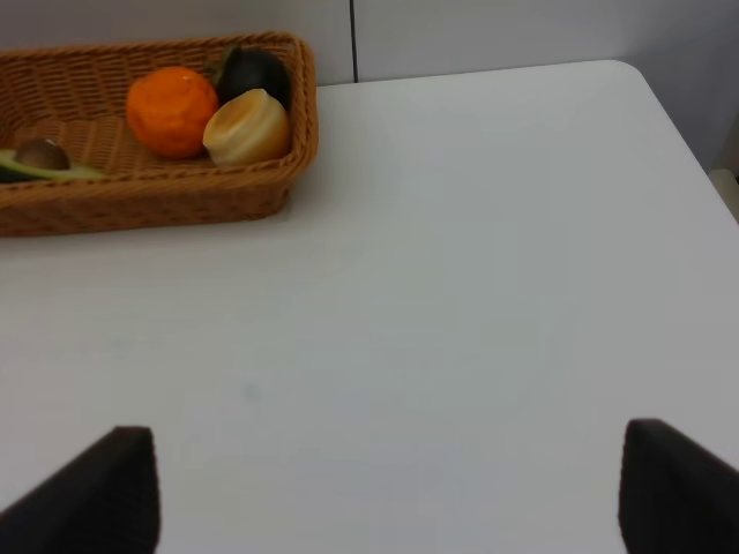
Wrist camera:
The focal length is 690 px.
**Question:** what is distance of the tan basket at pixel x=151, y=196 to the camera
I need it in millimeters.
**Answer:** roughly 483 millimeters

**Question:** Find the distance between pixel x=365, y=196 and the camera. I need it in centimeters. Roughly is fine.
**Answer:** roughly 54 centimeters

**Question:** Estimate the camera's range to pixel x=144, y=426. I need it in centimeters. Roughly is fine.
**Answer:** roughly 42 centimeters

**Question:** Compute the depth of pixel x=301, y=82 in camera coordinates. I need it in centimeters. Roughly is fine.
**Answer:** roughly 55 centimeters

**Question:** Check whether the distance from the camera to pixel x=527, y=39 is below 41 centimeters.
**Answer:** nope

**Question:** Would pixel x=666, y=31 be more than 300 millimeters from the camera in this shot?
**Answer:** yep

